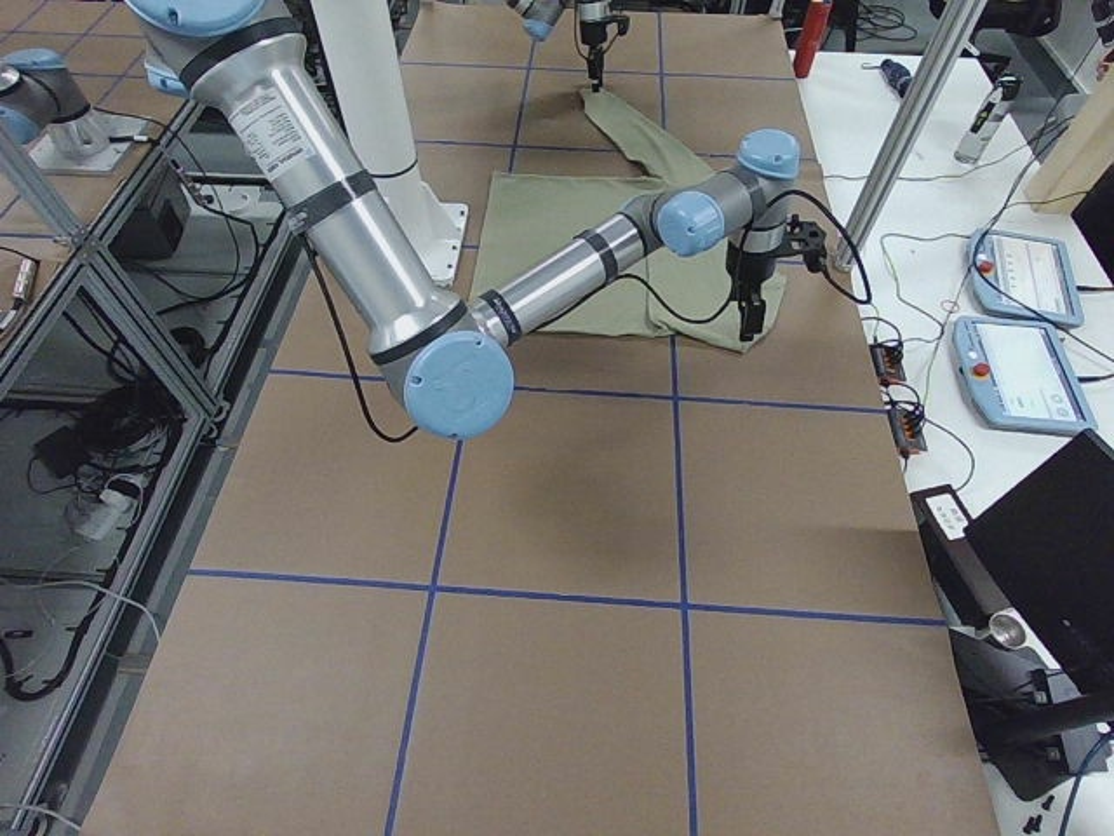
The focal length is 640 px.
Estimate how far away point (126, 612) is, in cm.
178.8
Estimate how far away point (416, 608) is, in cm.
100.7
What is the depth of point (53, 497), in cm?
193.3
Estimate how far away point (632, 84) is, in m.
1.91
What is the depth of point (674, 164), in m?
1.67
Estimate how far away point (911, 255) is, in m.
1.63
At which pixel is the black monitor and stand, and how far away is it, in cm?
(1024, 586), 93.7 cm
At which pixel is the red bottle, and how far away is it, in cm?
(812, 37), 200.9 cm
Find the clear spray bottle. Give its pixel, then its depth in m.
(982, 124), 1.774 m
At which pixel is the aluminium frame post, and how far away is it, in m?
(954, 30), 1.014 m
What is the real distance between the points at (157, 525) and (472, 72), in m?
1.65
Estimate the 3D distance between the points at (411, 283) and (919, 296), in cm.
137.4
